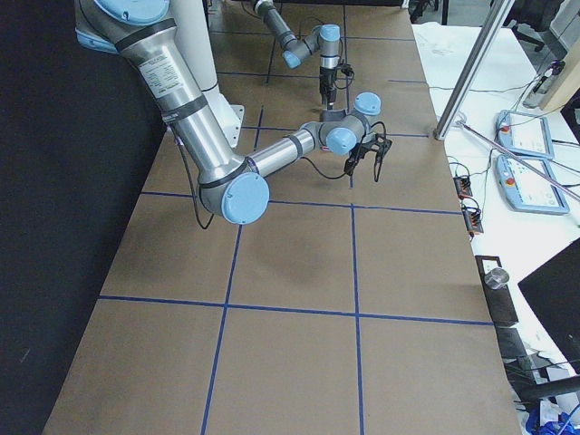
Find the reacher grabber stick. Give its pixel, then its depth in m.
(460, 120), 1.655 m
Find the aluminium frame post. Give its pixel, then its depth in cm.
(496, 17), 102.6 cm
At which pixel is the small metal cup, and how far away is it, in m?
(497, 278), 1.084 m
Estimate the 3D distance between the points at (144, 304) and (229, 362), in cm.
32.2
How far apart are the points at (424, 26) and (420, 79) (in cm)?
76.6
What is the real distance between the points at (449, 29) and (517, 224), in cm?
152.0
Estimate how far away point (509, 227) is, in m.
1.307
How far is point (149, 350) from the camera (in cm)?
94.8
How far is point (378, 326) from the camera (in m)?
0.984
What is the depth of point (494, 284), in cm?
107.5
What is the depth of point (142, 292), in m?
1.046
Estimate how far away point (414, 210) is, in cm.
122.4
